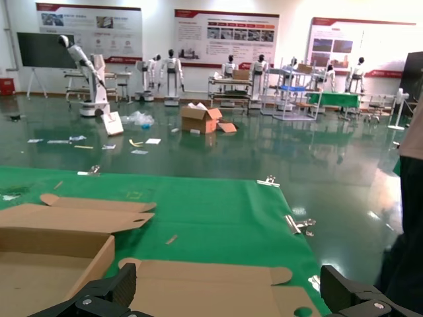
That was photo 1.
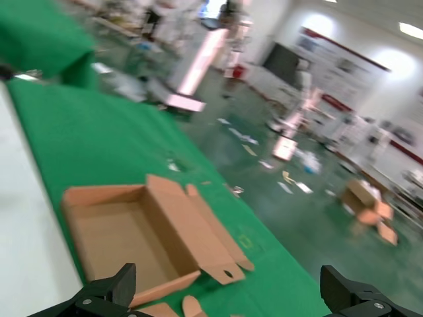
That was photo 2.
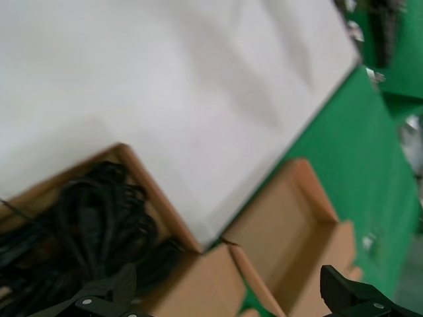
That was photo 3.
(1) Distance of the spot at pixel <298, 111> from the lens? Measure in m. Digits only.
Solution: 0.61
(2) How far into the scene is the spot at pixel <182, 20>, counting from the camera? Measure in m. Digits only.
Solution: 0.44
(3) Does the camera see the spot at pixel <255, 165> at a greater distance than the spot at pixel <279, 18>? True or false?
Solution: False
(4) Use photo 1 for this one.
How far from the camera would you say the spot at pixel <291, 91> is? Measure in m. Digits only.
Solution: 6.30
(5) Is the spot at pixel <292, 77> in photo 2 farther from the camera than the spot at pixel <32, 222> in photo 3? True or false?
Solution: True
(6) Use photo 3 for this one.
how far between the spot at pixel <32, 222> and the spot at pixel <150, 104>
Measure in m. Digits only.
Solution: 0.21
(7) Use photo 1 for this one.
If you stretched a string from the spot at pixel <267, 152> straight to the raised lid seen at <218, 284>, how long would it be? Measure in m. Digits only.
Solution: 3.40
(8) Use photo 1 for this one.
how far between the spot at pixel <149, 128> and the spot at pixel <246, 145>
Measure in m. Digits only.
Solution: 1.90
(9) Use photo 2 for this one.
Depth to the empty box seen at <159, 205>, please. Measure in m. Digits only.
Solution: 0.59
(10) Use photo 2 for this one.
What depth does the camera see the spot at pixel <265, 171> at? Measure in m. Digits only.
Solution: 3.56
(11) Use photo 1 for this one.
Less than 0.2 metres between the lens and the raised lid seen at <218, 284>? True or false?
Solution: False
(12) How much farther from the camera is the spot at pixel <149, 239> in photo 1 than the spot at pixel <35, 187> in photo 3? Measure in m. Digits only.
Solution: 0.29
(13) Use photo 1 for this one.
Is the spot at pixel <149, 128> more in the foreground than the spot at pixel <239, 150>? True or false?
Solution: False
